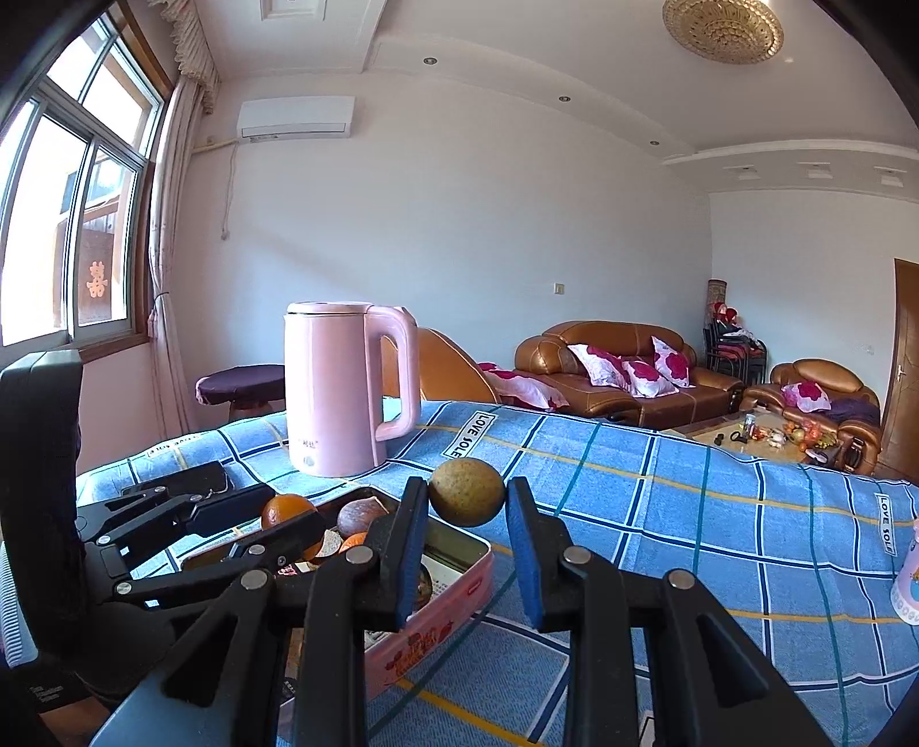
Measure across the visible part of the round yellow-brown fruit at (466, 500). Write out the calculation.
Physical span ≈ 2.4 cm
Edge pixels: (466, 457), (466, 527)
Span in pixels = 527 - 457 = 70 px
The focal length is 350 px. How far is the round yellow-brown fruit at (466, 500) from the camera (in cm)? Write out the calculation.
Depth = focal length · physical span / span in pixels = 350 · 2.4 / 70 = 12.0 cm
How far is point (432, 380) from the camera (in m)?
1.203
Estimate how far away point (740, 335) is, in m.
2.812
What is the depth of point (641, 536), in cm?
29.0
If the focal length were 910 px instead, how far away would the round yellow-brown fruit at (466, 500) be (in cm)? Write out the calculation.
Depth = focal length · physical span / span in pixels = 910 · 2.4 / 70 = 31.2 cm
